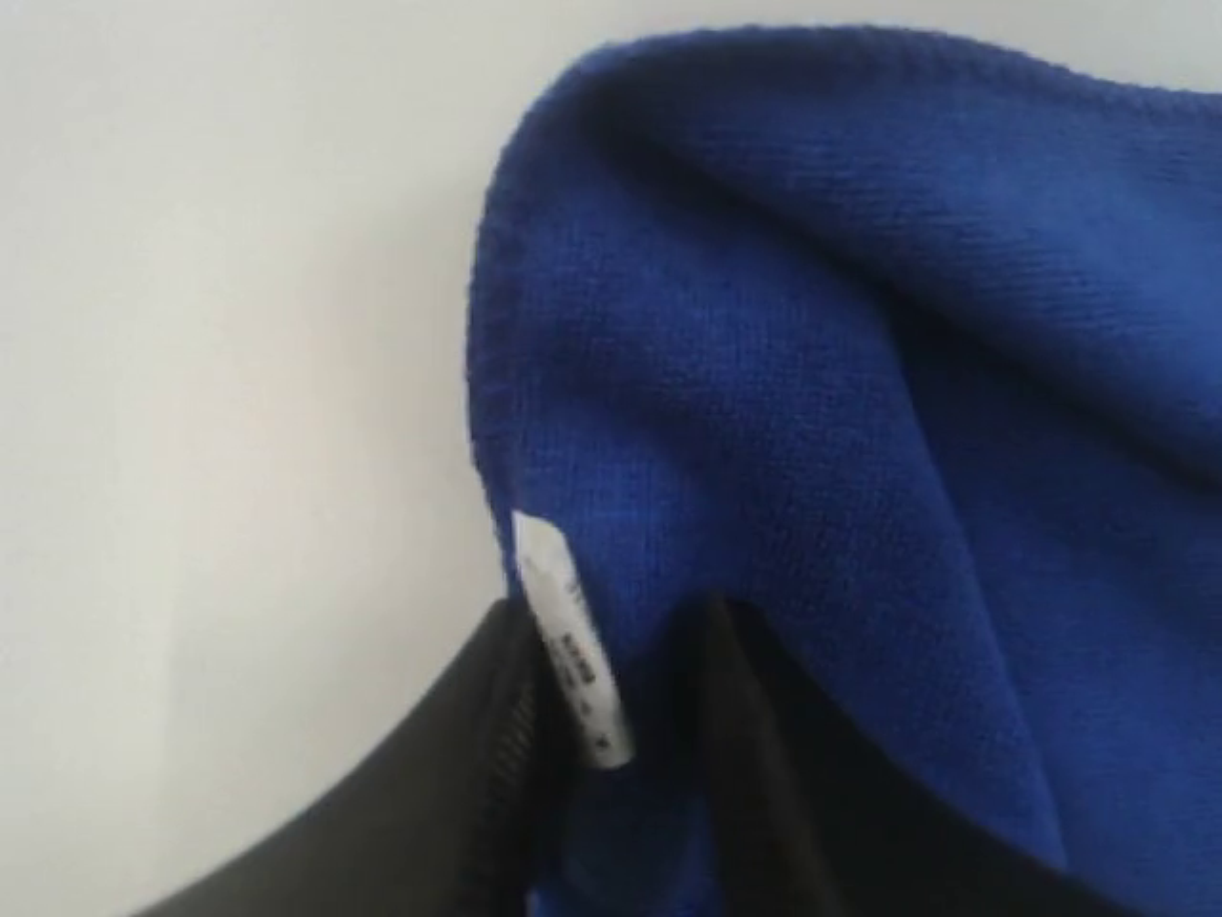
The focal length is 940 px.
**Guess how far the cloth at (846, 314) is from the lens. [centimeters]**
~11.9 centimeters

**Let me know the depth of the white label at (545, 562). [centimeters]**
~10.4 centimeters

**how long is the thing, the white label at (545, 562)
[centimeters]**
~3.0 centimeters

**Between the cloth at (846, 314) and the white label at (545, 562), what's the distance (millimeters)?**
~50 millimeters

